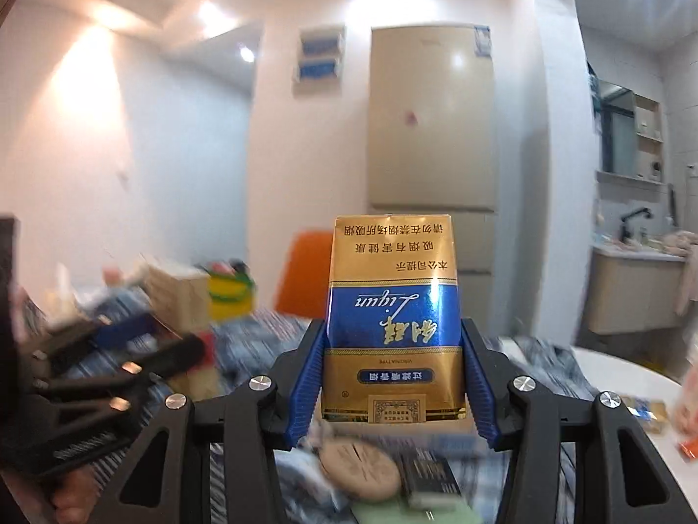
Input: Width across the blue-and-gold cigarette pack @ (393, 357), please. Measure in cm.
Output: 5.0 centimeters.
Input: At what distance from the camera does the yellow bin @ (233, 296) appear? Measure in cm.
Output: 50.2 centimeters.
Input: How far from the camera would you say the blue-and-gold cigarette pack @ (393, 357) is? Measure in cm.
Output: 10.3 centimeters.
